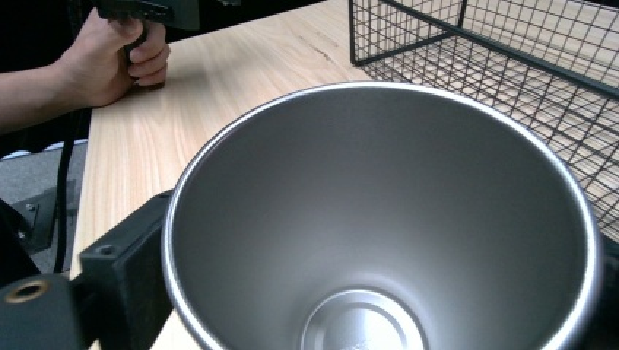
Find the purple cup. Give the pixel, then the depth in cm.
This photo doesn't show any purple cup.

What is the direct line distance between the spot at pixel column 457, row 85 and the spot at pixel column 463, row 86? In cm, please. Tell me briefly.
Roughly 1.2 centimetres.

Give a pixel on the cup, and its distance along the optical axis in cm.
column 380, row 219, 10.0 centimetres

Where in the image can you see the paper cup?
This image doesn't seem to have a paper cup in it.

